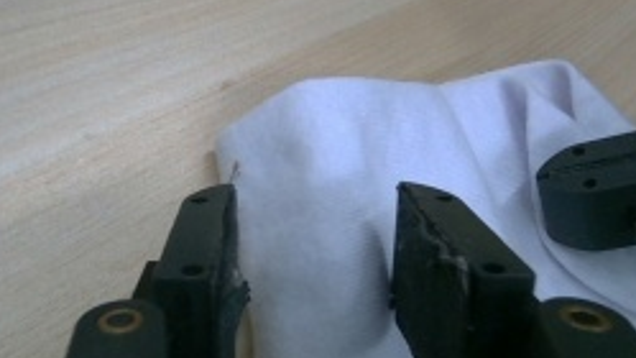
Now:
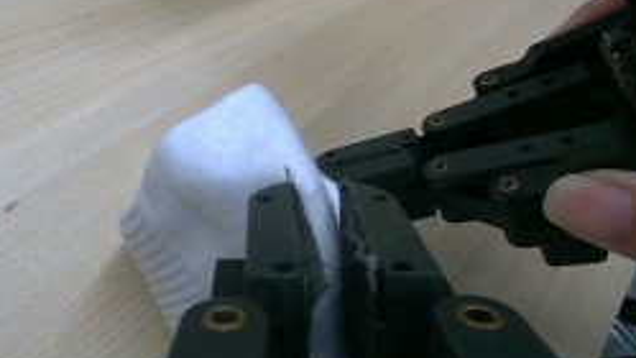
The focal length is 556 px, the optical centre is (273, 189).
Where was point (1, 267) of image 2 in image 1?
[219, 146]
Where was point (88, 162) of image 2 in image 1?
[300, 52]
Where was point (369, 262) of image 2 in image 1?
on the gripper
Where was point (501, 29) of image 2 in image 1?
out of view
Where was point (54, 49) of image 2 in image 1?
out of view
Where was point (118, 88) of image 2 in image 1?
out of view
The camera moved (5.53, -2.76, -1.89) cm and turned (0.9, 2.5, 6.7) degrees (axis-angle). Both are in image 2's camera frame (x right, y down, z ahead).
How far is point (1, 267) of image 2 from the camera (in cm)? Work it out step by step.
Match in image 1: (219, 146)
Lens distortion: small
With the camera's turn undone = (219, 146) rotated by (-0.9, -2.5, -6.7) degrees = (190, 163)
Disparity in x = 190 - 1 = 189 px
Pixels from centre = 190 - 273 = -83 px
Depth = (focal length · move right - pixels from centre · move ahead) / disparity = (556 · 5.53 - (-83) · (-1.89)) / 189 = (3074.68 - 156.87) / 189 = 2917.81 / 189 = 15.4 cm
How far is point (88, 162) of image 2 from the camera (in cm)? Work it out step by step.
Match in image 1: (300, 52)
Lens distortion: small
With the camera's turn undone = (300, 52) rotated by (-0.9, -2.5, -6.7) degrees = (260, 60)
Disparity in x = 260 - 88 = 172 px
Pixels from centre = 260 - 273 = -13 px
Depth = (focal length · move right - pixels from centre · move ahead) / disparity = (556 · 5.53 - (-13) · (-1.89)) / 172 = (3074.68 - 24.57) / 172 = 3050.11 / 172 = 17.7 cm
